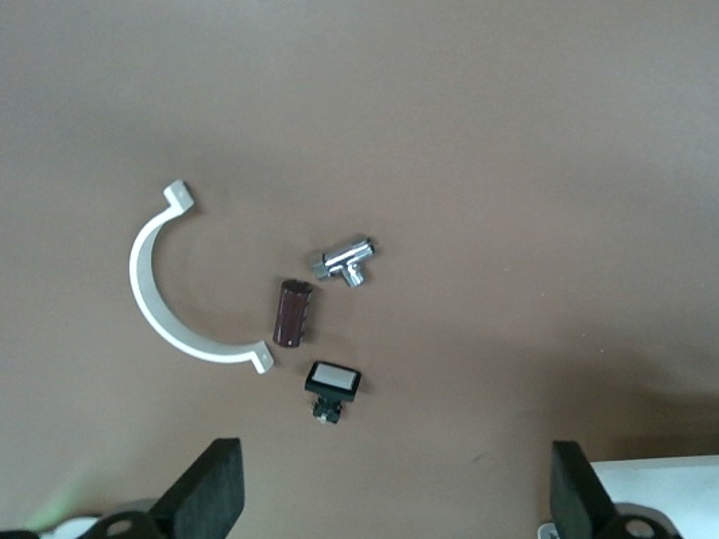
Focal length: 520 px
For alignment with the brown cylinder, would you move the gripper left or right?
left
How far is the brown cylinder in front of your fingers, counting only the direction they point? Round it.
13 in
